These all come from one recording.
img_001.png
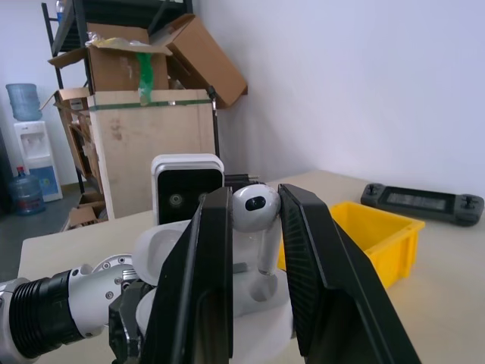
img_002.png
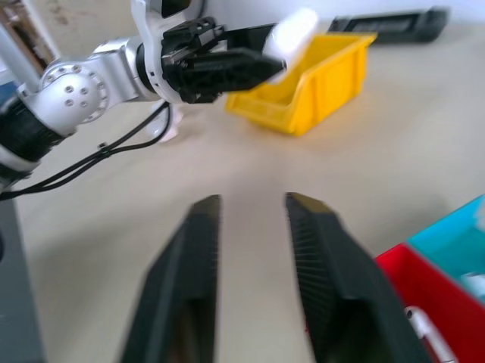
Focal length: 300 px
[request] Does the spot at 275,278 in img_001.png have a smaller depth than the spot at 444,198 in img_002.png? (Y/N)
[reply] Y.
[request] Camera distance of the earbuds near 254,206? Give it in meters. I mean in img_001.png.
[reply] 0.095m.
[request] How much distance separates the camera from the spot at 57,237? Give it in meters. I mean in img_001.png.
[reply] 0.591m.
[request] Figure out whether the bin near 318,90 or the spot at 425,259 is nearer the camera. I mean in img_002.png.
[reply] The spot at 425,259.
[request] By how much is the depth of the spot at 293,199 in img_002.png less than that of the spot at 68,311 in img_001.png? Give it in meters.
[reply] 0.126m.
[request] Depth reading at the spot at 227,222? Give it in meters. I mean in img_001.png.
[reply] 0.071m.
